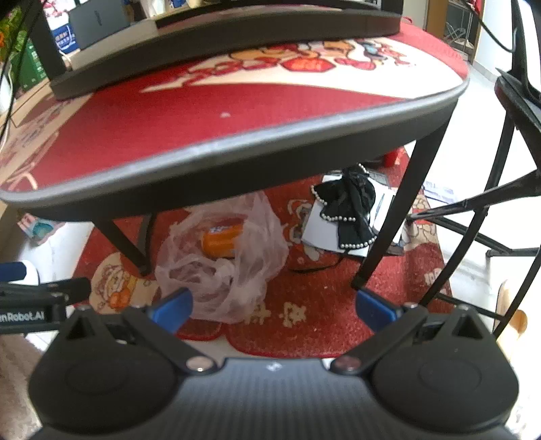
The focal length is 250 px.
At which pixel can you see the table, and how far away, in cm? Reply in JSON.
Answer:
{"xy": [237, 149], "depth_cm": 7.2}

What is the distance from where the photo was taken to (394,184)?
0.64 m

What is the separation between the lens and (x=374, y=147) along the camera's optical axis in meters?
0.09

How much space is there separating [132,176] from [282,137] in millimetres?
49

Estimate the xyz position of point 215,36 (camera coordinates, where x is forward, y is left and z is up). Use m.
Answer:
(0.115, 0.034, 0.117)

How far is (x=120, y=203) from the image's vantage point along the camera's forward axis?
0.08 m

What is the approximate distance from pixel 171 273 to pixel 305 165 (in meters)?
0.41

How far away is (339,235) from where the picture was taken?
537 mm

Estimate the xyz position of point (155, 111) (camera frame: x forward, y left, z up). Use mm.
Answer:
(89, 49, 50)

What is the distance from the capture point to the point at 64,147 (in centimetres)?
8.9

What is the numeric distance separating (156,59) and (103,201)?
10.5 cm

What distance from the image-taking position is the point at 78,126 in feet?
0.33

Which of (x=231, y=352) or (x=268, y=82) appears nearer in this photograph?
(x=268, y=82)

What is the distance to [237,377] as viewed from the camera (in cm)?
5.1

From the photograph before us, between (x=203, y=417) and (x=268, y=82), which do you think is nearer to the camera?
(x=203, y=417)

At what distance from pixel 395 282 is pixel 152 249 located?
0.57 m

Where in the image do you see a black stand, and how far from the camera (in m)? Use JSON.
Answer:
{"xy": [473, 210], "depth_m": 0.274}

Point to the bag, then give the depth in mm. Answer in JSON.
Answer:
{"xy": [220, 271], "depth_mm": 491}

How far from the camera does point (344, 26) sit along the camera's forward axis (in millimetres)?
129

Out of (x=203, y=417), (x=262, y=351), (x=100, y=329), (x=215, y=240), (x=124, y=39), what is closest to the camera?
(x=203, y=417)

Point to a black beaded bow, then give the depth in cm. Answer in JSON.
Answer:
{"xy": [353, 206], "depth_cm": 53.7}
